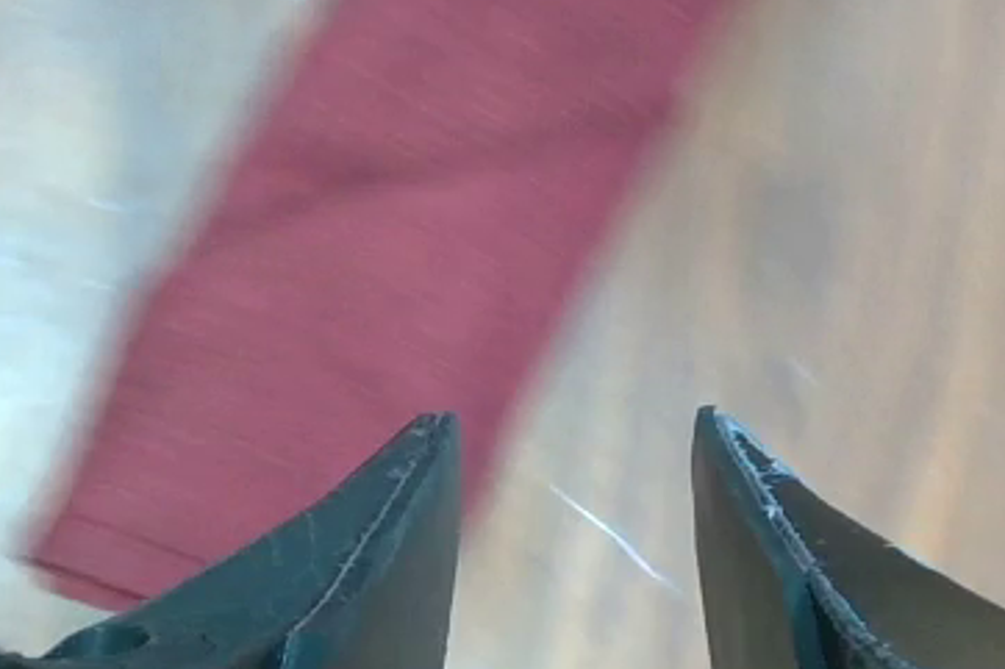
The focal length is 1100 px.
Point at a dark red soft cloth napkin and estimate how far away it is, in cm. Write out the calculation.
Location: (415, 206)
Endpoints: (286, 89), (592, 248)
Apparent size = √((592 − 286)² + (248 − 89)²) = 345 px
True size ≈ 7.9 cm
Distance from the camera = focal length × true size ÷ apparent size = 1100 × 7.9 ÷ 345 = 25.2 cm
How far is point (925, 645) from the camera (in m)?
0.072
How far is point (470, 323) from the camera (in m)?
0.257
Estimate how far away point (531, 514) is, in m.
0.276
